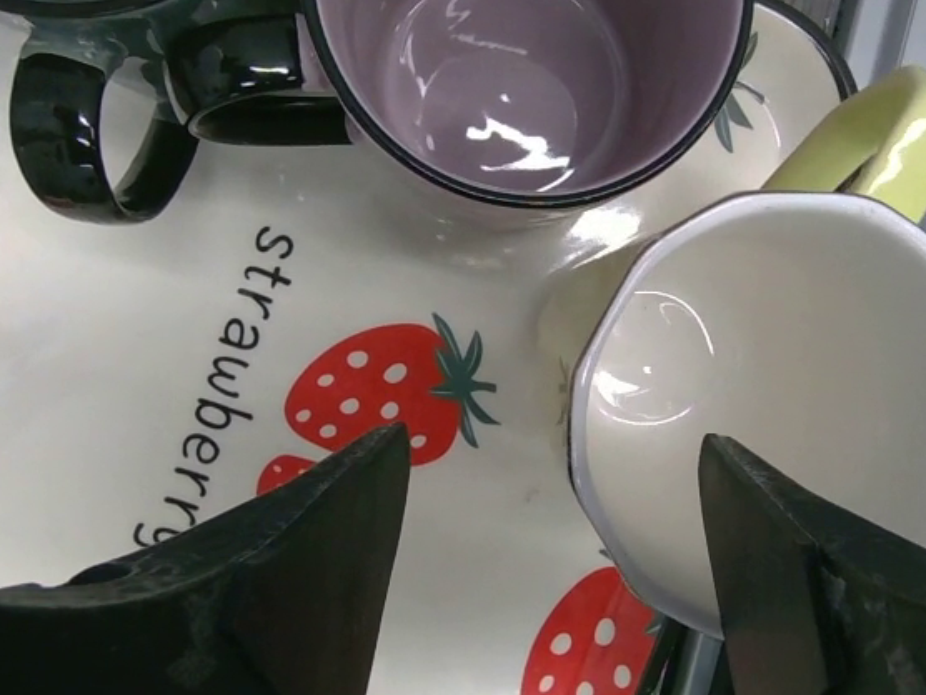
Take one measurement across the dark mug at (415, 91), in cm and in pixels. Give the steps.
Actual size ~ 11.5 cm
Endpoints: (172, 91), (728, 91)
Size in the image = 728 - 172 = 556 px
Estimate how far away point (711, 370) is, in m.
0.202
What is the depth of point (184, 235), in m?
0.216
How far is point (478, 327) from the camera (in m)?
0.232
